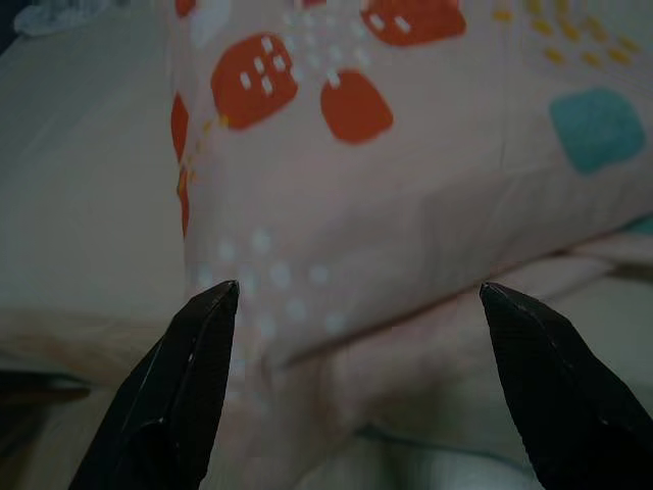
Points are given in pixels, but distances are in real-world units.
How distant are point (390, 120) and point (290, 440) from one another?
20.6 cm

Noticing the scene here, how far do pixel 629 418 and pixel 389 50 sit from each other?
10.13 inches

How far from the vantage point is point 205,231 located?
25.8 cm

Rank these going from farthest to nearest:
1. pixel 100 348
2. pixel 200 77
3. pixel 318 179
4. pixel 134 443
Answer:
pixel 100 348, pixel 200 77, pixel 318 179, pixel 134 443

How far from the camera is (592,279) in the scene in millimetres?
286

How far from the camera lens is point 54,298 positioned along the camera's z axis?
1.448ft

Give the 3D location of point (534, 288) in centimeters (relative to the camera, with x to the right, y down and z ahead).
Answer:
(13.9, 3.3, 27.9)

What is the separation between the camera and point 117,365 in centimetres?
41.8

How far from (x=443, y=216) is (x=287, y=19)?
0.201 m

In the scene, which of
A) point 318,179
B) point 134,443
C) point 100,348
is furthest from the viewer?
point 100,348

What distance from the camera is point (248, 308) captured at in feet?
0.761

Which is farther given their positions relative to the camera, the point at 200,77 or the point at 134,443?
the point at 200,77

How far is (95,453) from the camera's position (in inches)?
2.40

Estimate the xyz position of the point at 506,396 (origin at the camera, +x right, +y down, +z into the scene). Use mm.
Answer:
(43, 38, 100)

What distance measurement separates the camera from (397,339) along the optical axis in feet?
0.916

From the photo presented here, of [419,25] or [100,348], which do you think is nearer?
[419,25]

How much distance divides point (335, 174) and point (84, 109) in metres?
0.678

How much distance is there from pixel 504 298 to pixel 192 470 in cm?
7.8

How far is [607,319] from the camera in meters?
0.287

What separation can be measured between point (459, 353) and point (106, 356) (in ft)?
1.126

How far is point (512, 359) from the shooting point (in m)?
0.096

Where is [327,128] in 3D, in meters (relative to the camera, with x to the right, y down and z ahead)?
(-0.001, -0.068, 0.251)

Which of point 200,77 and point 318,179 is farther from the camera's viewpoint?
point 200,77
